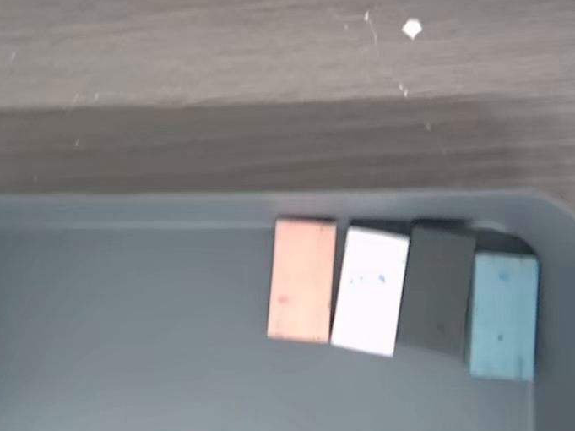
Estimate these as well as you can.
Tell me how wide the dark grey eraser at (x=437, y=285) is.
2.6cm
To pick up the blue eraser at (x=505, y=275), how wide is it across?
2.5cm
